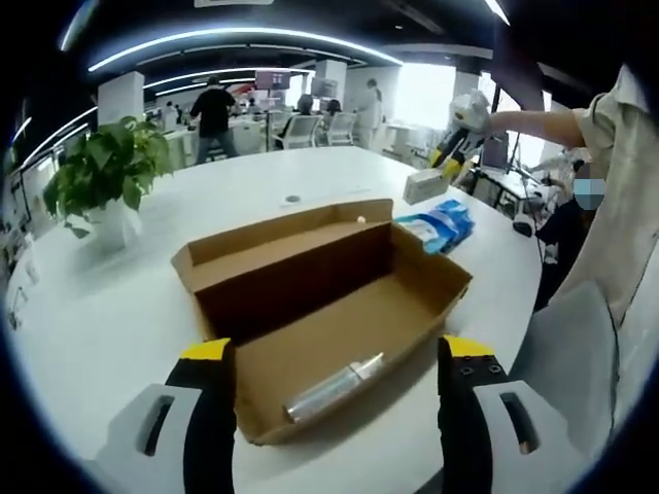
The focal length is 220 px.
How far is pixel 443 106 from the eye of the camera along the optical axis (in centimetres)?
373.7

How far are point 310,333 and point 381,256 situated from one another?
17.0cm

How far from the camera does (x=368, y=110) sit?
321.0cm

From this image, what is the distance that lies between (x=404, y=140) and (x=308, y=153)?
4.212 m

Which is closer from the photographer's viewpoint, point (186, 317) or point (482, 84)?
point (186, 317)

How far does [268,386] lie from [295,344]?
64 mm

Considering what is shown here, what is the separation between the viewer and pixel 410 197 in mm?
404

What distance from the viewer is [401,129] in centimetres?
425.6

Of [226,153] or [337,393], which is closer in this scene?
[337,393]

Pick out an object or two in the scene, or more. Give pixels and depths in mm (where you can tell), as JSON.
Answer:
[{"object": "silver tube", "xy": [335, 388], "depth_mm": 177}, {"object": "potted plant", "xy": [108, 170]}, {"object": "open cardboard shoe box", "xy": [330, 298], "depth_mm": 305}, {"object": "blue wipes pack", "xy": [438, 223], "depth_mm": 458}]

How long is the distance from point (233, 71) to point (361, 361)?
6.801 meters

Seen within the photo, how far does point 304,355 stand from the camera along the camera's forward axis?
23.0 cm

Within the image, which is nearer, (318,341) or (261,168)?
(318,341)

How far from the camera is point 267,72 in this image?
91.52 inches

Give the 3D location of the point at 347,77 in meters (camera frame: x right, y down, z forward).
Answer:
(0.301, -5.076, 5.160)

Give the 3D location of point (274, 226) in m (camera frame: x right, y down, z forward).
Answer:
(-0.114, -0.033, 0.381)

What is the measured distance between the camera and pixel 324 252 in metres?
0.272

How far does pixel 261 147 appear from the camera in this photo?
2.770 meters
